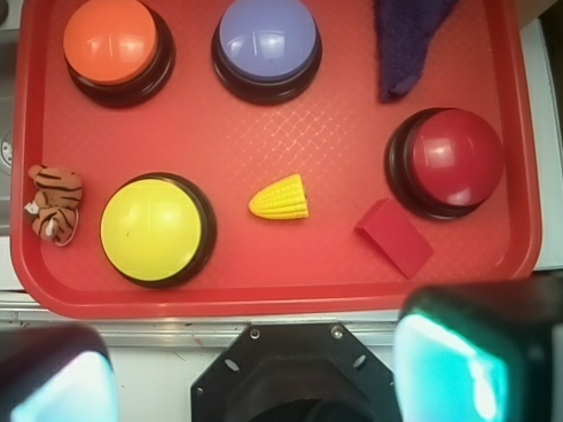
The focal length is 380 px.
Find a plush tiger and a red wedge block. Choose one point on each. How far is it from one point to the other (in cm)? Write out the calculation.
Plush tiger: pixel (54, 202), depth ≈ 26.2 cm
Red wedge block: pixel (395, 235), depth ≈ 28.4 cm
Offset in the image plane ≈ 24.8 cm
Depth offset = 28.4 - 26.2 = 2.2 cm
Straight-line distance = √(offset in the image plane² + depth offset²) = √(24.8² + 2.2²) = 24.9 cm
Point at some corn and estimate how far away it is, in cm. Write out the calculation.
Location: (279, 200)
Edge pixels: (248, 208), (305, 194)
Apparent size = √((305 - 248)² + (208 - 194)²) = 59 px
Real size ≈ 4.6 cm
Depth = focal length × real size / apparent size = 380 × 4.6 / 59 = 29.6 cm
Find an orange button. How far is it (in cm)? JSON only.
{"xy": [115, 40], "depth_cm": 26.3}
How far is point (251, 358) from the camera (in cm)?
27.6
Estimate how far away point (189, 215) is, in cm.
26.5
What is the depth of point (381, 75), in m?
0.298
